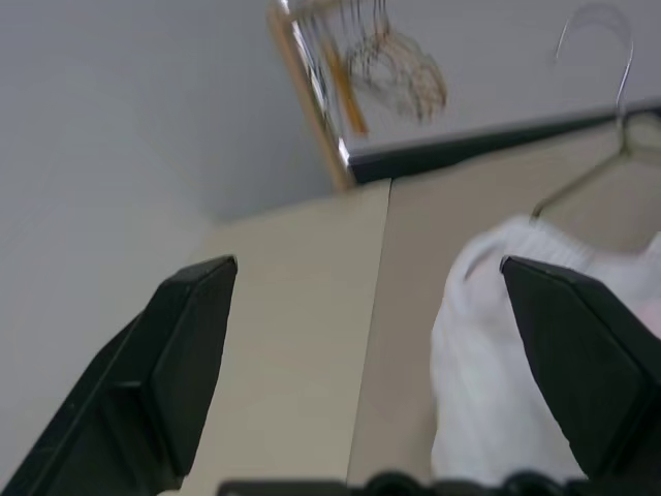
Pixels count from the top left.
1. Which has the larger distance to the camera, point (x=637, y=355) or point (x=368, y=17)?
point (x=368, y=17)
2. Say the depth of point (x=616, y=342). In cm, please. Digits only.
6.6
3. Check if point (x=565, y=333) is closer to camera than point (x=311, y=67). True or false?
True
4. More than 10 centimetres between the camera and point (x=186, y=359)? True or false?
False
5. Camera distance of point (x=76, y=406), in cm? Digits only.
5.8
